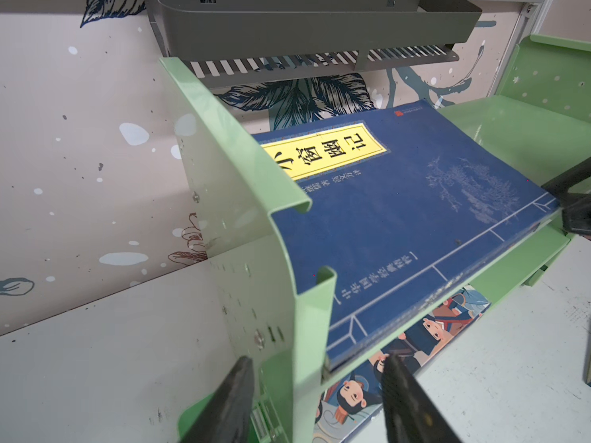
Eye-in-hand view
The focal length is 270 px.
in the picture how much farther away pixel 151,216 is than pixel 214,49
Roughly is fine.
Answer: 24 centimetres
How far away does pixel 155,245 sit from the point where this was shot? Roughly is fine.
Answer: 50 centimetres
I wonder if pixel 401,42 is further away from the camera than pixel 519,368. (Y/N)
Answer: N
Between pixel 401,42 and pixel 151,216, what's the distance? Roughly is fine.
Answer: 44 centimetres
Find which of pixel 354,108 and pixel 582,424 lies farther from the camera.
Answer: pixel 354,108
